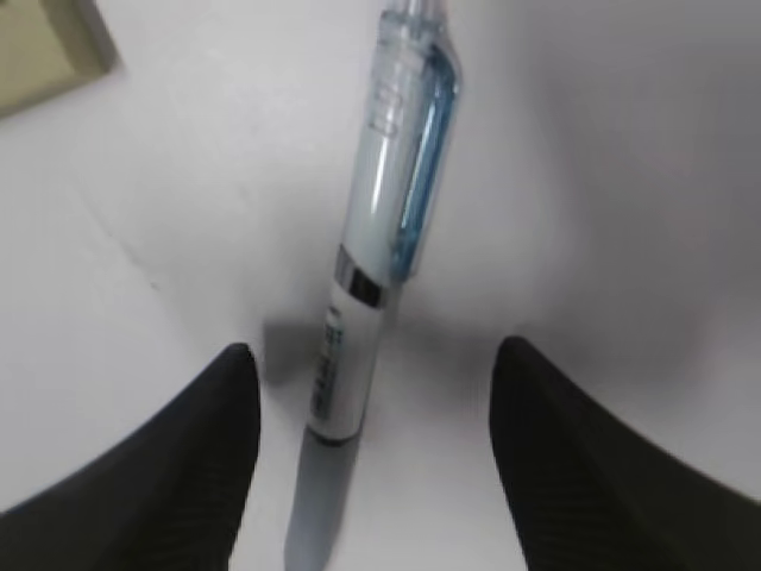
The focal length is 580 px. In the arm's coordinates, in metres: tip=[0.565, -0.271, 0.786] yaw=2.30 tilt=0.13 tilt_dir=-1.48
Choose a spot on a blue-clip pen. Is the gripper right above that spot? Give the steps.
Blue-clip pen: pixel (381, 238)
Spot straight below the gripper: (377, 386)
Error right in the picture ≈ 0.000 m
Error up in the picture ≈ 0.033 m
Picture right, in the arm's axes = (cos(yaw), sin(yaw)) = (cos(2.30), sin(2.30)) = (-0.666, 0.746)
Picture up, in the arm's axes = (-sin(yaw), cos(yaw)) = (-0.746, -0.666)
Move = error right * picture right + error up * picture up = 0.000 * (-0.666, 0.746) + 0.033 * (-0.746, -0.666) = (-0.025, -0.022) m
New position = tip + move = (0.565, -0.271) + (-0.025, -0.022) = (0.540, -0.293) m
Distance to move = sqrt((-0.025)^2 + (-0.022)^2) = 0.033 m
Lined up (within 0.02 m)? 0.033 >= 0.02, so no
